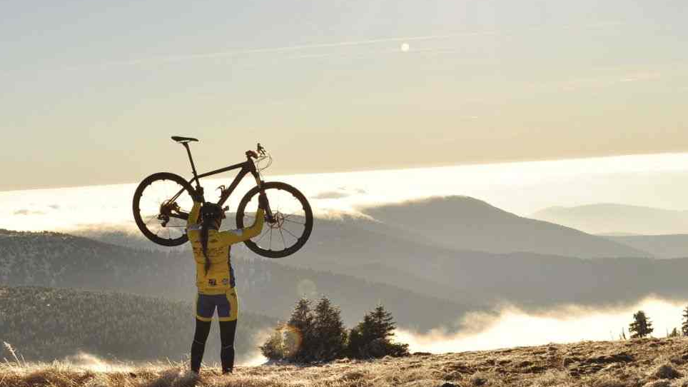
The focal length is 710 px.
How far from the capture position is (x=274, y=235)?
54.5ft

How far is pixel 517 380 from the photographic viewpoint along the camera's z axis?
13641 millimetres

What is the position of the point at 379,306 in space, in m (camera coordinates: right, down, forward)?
(1.35, 4.35, 27.01)

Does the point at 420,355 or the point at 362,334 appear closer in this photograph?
the point at 420,355

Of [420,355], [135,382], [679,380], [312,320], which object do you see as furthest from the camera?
[312,320]

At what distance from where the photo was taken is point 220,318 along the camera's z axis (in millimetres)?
14802

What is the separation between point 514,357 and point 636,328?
2219 centimetres

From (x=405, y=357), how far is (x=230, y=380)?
10.4m

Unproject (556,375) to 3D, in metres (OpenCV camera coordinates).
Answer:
(4.08, 3.51, 13.52)

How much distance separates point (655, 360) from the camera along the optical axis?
1412 cm

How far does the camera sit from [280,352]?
22.8 m

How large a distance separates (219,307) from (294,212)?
269 centimetres

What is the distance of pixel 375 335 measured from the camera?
1006 inches

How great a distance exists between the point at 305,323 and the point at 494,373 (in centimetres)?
1174

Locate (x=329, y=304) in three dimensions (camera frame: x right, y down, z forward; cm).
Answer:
(-59, 446, 2821)

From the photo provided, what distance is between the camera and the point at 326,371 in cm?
1608

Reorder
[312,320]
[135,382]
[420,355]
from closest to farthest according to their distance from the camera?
[135,382], [420,355], [312,320]

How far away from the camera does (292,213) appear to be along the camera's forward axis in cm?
1590

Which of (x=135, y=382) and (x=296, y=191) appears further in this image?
(x=296, y=191)

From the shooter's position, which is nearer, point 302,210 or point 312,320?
point 302,210

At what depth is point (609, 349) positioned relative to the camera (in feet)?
53.8

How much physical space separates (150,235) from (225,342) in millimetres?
3038

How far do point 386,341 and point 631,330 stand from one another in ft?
59.2
